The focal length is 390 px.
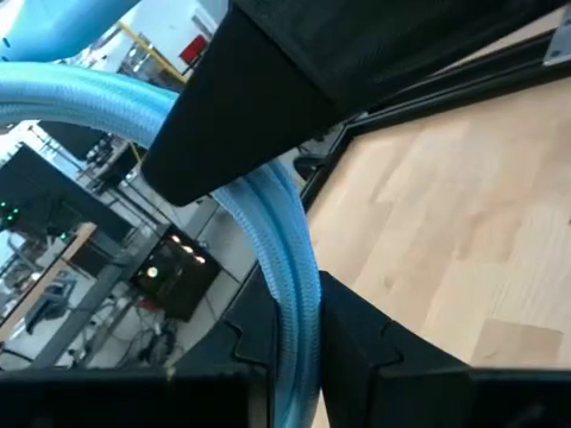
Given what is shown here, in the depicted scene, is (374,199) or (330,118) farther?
(374,199)

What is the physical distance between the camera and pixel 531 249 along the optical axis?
0.315m

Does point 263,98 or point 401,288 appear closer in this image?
point 263,98

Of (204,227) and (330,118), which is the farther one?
(204,227)

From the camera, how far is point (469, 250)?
35.2cm

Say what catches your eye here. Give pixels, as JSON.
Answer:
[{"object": "blue cable", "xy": [282, 257]}]

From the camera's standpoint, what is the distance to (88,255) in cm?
267.0

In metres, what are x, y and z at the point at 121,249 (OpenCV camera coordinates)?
(-1.137, 0.243, 2.591)

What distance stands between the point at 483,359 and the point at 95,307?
2633 mm

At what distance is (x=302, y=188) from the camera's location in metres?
0.620

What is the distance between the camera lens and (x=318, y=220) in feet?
1.820

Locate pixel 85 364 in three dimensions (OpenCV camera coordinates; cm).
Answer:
(-140.2, 105.3, 256.8)

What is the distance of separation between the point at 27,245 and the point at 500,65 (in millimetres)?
3043

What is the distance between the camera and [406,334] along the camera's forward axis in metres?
0.071

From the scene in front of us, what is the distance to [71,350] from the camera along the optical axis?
2625 millimetres

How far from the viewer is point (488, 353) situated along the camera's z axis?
280 mm

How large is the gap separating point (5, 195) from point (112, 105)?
10.658ft

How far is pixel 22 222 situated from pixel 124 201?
741 mm
